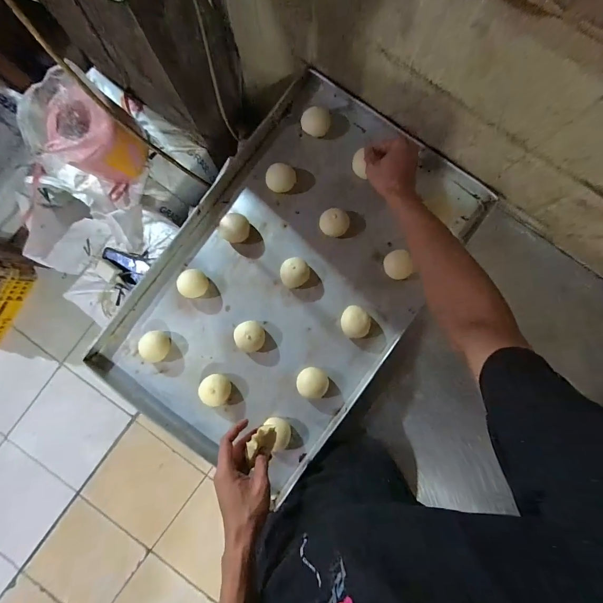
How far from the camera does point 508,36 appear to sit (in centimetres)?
36.4

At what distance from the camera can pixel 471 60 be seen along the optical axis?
0.41 m

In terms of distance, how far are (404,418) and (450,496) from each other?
0.15 m

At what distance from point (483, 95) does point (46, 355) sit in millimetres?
1943

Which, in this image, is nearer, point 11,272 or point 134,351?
point 134,351

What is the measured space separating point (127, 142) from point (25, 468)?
1.44 meters

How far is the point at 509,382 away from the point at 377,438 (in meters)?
0.35

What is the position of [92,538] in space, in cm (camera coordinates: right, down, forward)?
(-93.4, 105.9, 136.2)

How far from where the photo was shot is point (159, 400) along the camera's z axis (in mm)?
575

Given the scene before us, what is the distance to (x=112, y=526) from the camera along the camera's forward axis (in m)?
1.40

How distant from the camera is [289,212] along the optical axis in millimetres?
592

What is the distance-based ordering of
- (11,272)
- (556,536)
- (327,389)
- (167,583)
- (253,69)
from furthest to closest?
1. (167,583)
2. (11,272)
3. (253,69)
4. (327,389)
5. (556,536)

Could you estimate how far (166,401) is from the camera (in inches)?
22.76

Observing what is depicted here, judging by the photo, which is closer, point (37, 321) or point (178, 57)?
point (178, 57)

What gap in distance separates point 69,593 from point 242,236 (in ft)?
5.84

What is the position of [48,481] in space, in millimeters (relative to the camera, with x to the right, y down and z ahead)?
(-1110, 791, 1339)

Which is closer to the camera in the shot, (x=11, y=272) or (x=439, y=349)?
(x=439, y=349)

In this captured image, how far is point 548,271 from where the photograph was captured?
0.62 m

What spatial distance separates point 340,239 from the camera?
609 millimetres

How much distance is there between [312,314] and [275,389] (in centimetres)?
15.7

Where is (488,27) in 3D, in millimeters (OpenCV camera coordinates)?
(223, -328, 365)

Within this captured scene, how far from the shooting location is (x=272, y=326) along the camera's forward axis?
58.9cm

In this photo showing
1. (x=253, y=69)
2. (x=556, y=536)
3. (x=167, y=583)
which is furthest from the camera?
(x=167, y=583)
